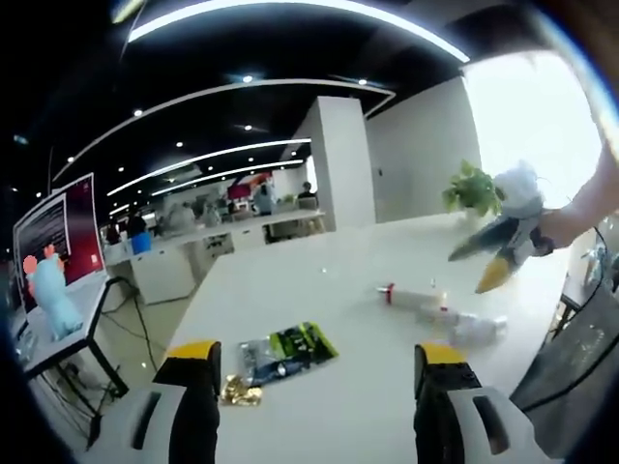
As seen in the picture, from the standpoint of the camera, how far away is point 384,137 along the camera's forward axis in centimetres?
309.3

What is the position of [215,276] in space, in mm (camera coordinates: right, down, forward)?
(-416, 97, 741)

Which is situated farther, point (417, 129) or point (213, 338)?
point (417, 129)

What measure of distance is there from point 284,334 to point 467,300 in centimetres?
39.6

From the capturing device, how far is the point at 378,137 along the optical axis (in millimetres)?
3218

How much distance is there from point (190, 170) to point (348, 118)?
14.102 feet

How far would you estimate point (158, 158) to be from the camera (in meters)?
3.11

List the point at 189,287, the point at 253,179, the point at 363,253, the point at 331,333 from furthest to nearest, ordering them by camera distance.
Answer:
the point at 253,179
the point at 189,287
the point at 363,253
the point at 331,333

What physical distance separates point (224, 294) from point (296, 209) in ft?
11.15

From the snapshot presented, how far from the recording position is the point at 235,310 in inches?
18.68

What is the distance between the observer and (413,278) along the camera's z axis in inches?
19.98

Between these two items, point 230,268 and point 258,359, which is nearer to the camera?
point 258,359

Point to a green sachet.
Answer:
[288,348]

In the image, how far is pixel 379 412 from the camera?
0.606ft

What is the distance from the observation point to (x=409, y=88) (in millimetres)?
2171

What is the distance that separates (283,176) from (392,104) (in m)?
3.00

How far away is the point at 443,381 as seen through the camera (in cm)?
6.3

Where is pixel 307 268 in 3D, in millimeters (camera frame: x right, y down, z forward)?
(-43, 54, 707)
